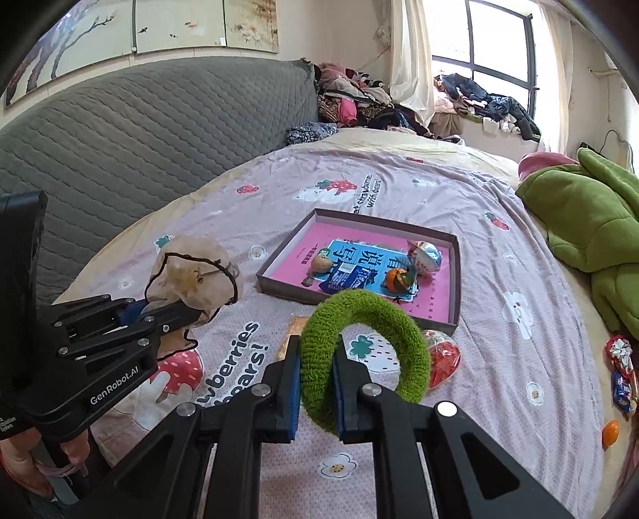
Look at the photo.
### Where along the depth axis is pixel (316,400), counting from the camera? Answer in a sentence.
Measured from the camera, pixel (316,400) is 9.7 centimeters away.

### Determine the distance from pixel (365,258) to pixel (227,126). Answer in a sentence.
Taking depth into account, pixel (365,258) and pixel (227,126) are 90.3 centimeters apart.

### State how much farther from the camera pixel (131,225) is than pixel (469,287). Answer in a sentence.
From the camera, pixel (131,225) is more distant than pixel (469,287) by 23.2 centimeters.

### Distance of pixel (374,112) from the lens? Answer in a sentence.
Pixel (374,112) appears at a camera distance of 155.3 centimeters.

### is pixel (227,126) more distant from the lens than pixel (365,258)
yes

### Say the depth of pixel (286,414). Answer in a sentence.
The distance from the camera to pixel (286,414) comes out to 7.3 centimeters.

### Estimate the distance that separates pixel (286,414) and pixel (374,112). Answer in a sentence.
Going straight from pixel (286,414) to pixel (374,112) covers 205.3 centimeters.

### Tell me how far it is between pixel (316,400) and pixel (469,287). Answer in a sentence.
The Euclidean distance from pixel (316,400) to pixel (469,287) measures 36.4 centimeters.

